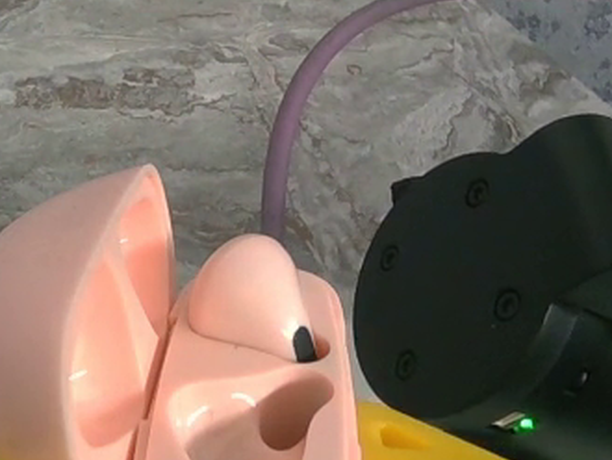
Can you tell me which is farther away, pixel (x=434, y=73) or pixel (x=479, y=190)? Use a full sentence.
Looking at pixel (x=434, y=73) and pixel (x=479, y=190), the one further back is pixel (x=434, y=73).
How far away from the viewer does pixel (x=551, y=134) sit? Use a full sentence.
From the viewpoint of this photo, pixel (x=551, y=134) is 143 millimetres away.
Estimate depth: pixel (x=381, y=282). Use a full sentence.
The camera sees pixel (x=381, y=282) at a depth of 169 millimetres.
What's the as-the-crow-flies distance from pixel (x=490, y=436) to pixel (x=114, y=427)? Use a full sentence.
Pixel (x=490, y=436) and pixel (x=114, y=427) sit about 102 millimetres from each other.
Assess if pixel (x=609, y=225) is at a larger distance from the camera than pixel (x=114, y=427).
yes
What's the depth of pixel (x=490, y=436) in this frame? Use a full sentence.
Looking through the camera, pixel (x=490, y=436) is about 149 millimetres away.
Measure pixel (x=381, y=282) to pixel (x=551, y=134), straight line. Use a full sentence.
The straight-line distance between pixel (x=381, y=282) and pixel (x=551, y=134) is 50 millimetres.
